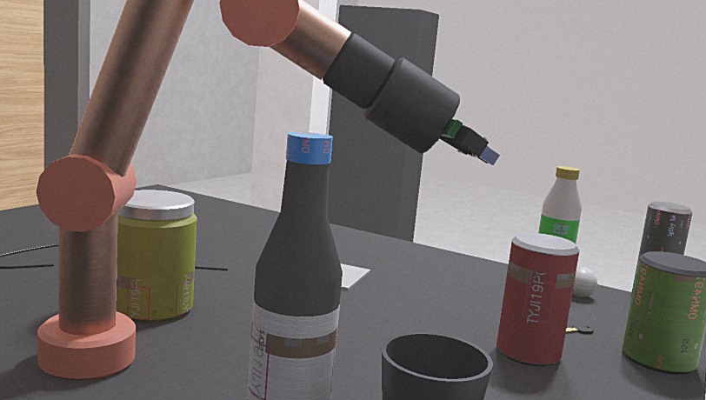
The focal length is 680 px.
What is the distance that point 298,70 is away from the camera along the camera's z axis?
2.027 metres

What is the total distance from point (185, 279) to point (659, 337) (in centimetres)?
48.4

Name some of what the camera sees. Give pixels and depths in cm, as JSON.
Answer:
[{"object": "ball", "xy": [584, 283], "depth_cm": 87.9}, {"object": "can", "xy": [537, 298], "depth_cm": 65.8}, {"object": "bottle", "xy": [297, 290], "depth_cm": 44.1}, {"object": "jar", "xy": [156, 256], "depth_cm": 67.3}]

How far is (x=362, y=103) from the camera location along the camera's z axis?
1.817 ft

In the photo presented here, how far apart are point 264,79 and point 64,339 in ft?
5.267

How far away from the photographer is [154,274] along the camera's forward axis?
0.677 metres

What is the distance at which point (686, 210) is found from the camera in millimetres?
855

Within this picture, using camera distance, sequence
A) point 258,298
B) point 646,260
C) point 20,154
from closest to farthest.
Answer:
point 258,298 < point 646,260 < point 20,154

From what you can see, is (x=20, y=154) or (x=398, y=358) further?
(x=20, y=154)

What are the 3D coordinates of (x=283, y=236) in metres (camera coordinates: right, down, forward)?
(-0.046, 0.024, 0.448)

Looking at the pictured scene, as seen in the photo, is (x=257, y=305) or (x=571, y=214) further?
(x=571, y=214)

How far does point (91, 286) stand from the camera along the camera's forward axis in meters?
0.565

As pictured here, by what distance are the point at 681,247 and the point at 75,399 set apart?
722 mm

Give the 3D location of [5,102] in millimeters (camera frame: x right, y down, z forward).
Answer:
(-909, -256, 1779)

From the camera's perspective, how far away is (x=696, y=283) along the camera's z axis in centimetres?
66.4

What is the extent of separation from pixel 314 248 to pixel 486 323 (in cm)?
39.3

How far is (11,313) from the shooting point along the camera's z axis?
68.5 centimetres

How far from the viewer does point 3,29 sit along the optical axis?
5.705 ft
